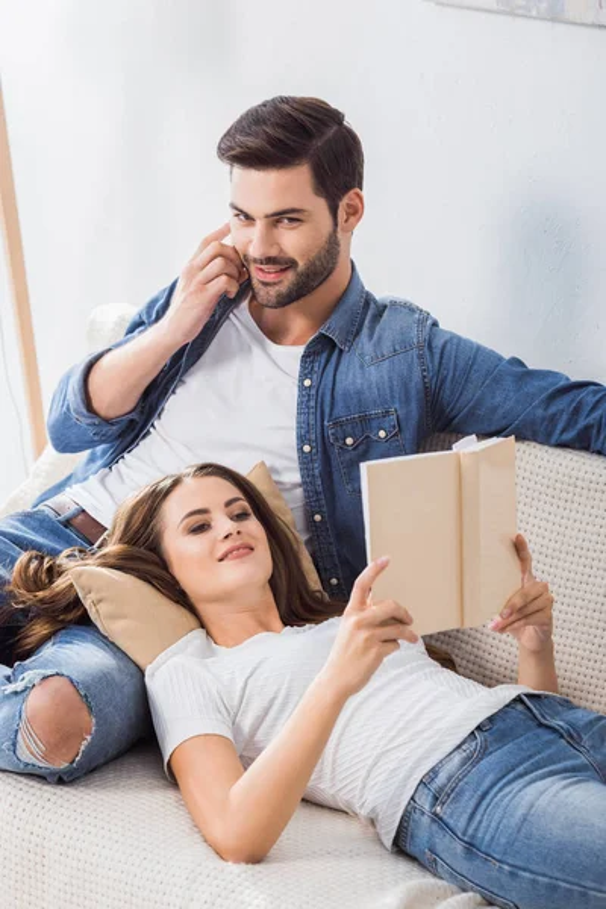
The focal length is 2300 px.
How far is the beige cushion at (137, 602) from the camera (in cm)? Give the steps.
Endpoints: (94, 624), (292, 514)
Physical span ~ 28.0 cm
Span in the image = sqrt((292 - 94)**2 + (624 - 514)**2) = 227 px
Depth = focal length * physical span / span in the image = 2300 * 28.0 / 227 = 283.7 cm
